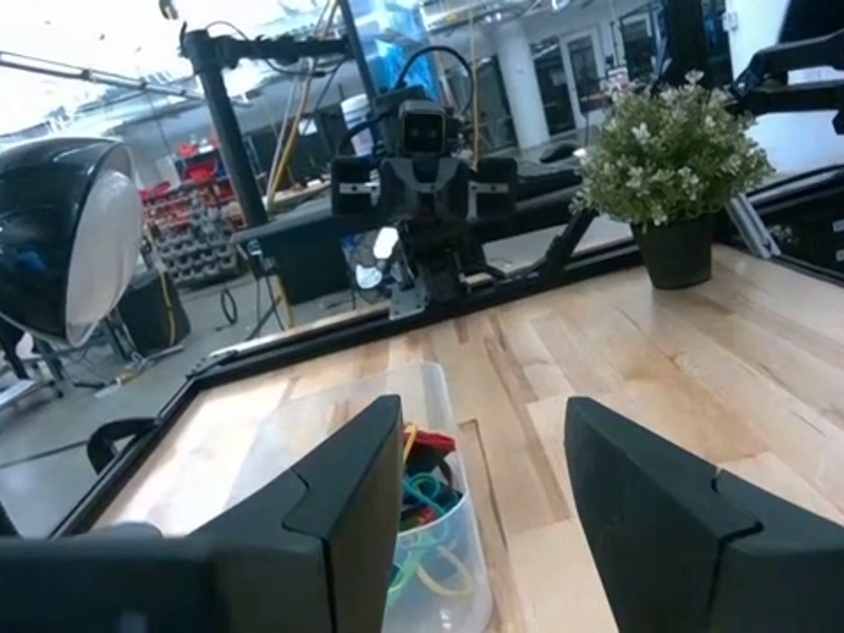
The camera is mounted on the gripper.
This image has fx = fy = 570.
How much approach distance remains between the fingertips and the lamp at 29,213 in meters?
0.196 metres
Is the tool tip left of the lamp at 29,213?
no
